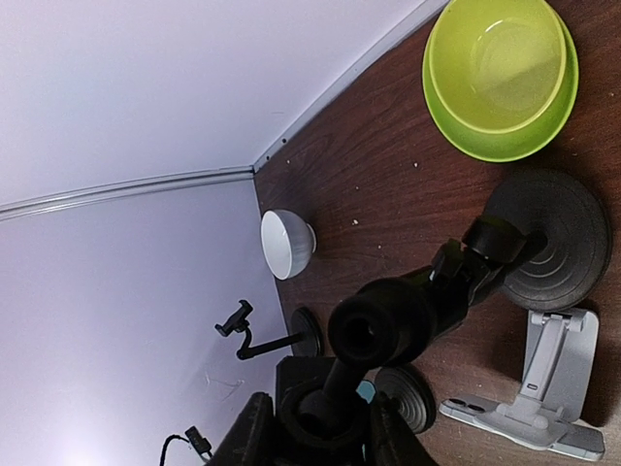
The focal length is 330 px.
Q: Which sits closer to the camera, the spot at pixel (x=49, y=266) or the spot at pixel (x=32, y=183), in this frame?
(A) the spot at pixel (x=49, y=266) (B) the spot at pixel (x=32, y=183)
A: (B)
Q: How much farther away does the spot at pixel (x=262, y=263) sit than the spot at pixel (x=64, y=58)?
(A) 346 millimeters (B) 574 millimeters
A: (B)
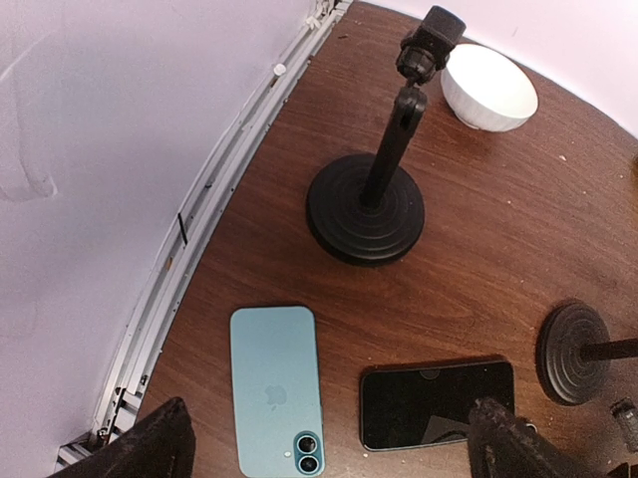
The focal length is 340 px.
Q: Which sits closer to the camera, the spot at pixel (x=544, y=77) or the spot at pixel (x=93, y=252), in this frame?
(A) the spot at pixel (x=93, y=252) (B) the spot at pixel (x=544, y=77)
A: (A)
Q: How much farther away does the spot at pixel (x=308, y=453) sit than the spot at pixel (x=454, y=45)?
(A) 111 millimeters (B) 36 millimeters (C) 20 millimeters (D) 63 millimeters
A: (D)
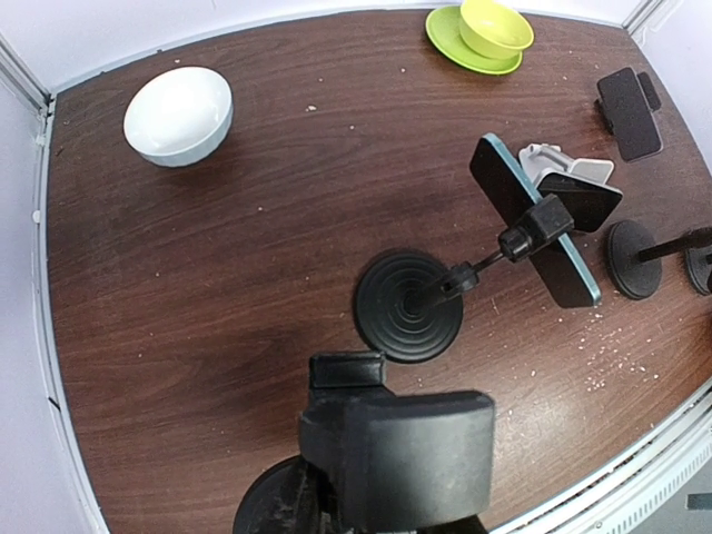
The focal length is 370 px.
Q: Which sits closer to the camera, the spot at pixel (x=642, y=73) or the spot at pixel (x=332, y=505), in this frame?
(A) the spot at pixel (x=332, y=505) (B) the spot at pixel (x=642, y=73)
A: (A)
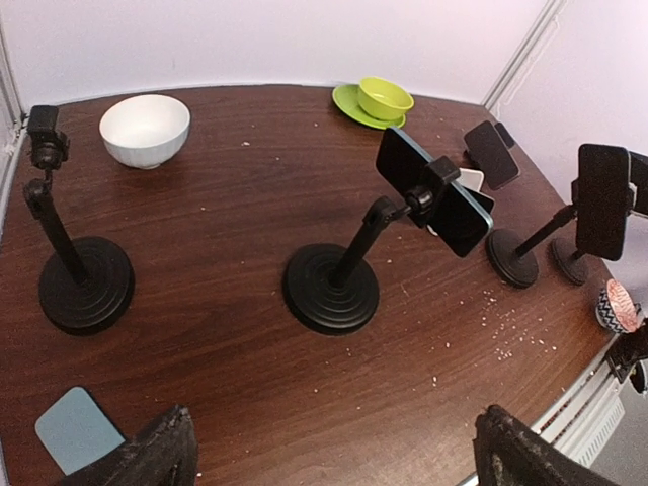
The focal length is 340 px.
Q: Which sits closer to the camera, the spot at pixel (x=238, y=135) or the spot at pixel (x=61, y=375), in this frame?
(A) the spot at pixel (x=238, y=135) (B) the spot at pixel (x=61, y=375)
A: (B)
